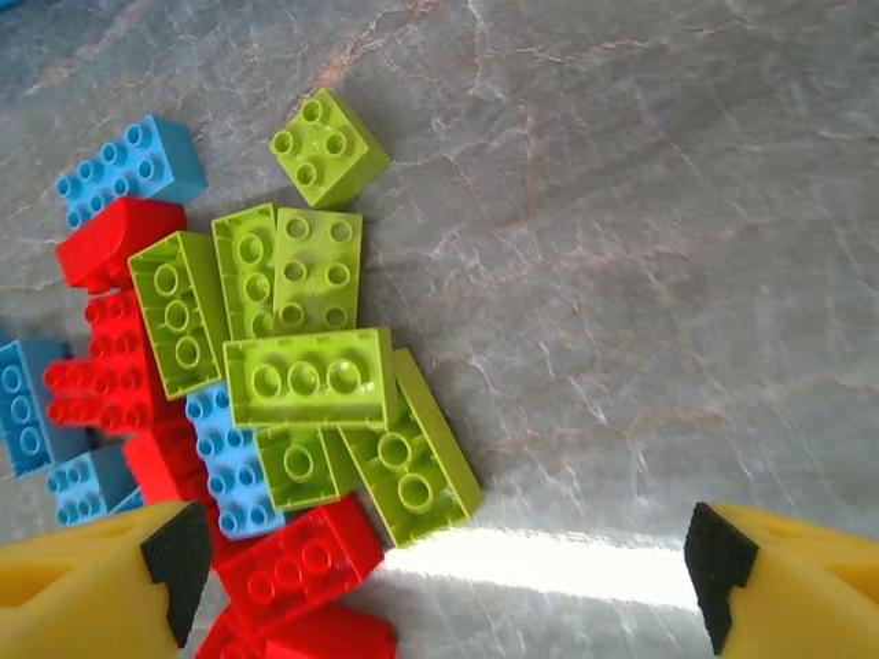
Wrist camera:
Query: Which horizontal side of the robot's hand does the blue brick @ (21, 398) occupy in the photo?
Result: left
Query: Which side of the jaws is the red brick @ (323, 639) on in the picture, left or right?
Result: left
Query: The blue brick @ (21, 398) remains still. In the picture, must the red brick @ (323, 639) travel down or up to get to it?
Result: up
